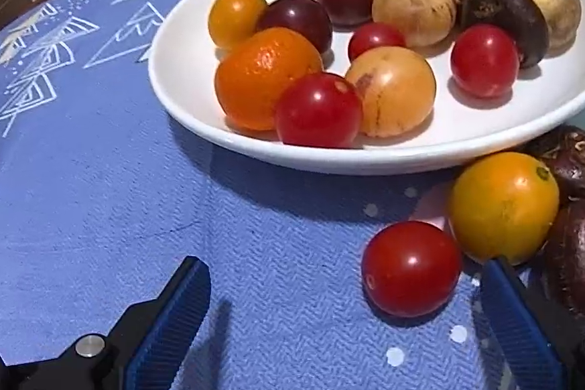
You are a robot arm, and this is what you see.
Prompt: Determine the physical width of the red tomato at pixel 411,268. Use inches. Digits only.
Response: 1.2

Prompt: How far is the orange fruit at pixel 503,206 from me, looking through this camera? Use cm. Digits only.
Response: 11.6

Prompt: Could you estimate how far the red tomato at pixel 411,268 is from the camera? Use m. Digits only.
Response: 0.114

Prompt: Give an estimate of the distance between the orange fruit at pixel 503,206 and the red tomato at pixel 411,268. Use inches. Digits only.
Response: 1.3

